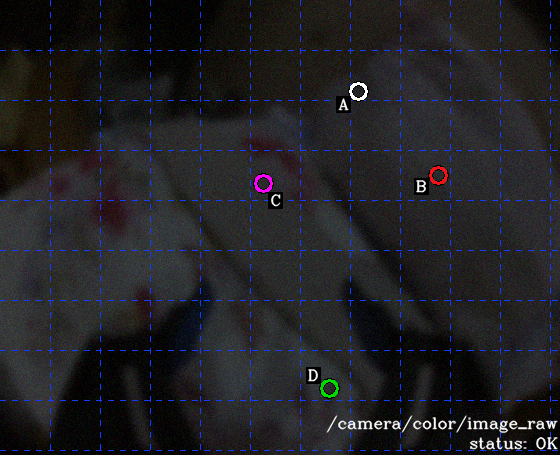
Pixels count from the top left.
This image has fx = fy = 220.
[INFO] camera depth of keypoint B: 178 millimeters
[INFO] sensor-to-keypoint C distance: 214 millimeters
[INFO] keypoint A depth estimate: 219 millimeters
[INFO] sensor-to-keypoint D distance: 152 millimeters
